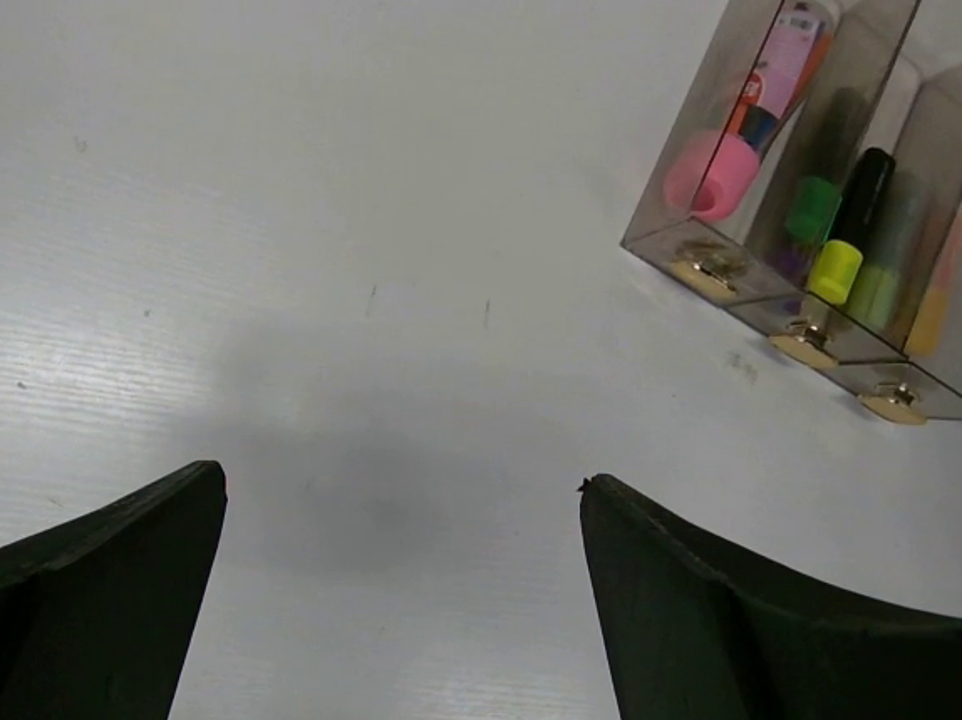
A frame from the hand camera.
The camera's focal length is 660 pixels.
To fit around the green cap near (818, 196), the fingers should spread 2.3 cm.
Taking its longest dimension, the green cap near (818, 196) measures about 3.9 cm.
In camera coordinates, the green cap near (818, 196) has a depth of 38.3 cm.
